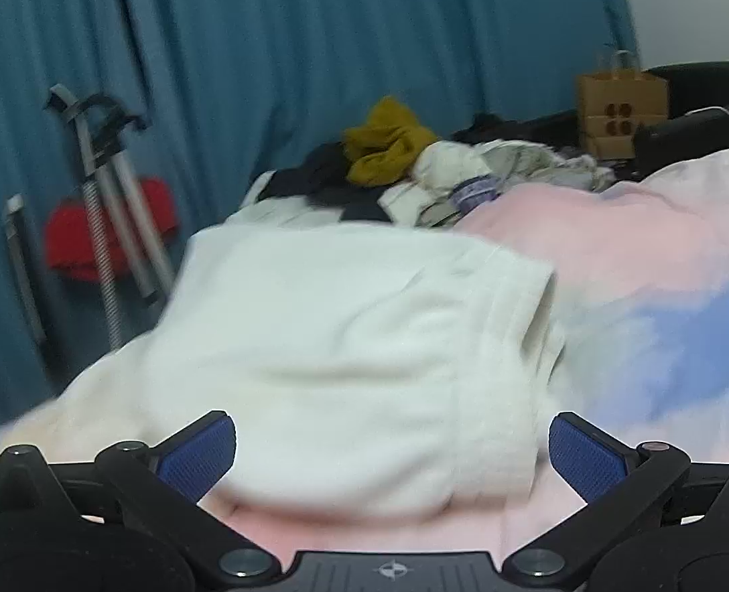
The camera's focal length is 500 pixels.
Seen from the camera, the spot at (147,284) lies at a depth of 55.3 in.
The camera is separated from the spot at (143,59) by 51.7 in.
Between the spot at (643,280) and the spot at (448,459), the one that comes first in depth is the spot at (448,459).
In camera coordinates, the spot at (530,277) has a depth of 12.9 in.
In camera coordinates, the spot at (369,511) has a depth of 10.3 in.
The Euclidean distance from the spot at (530,277) to the spot at (369,511) measures 7.2 in.
The range from the camera to the spot at (662,114) is 55.4 in.
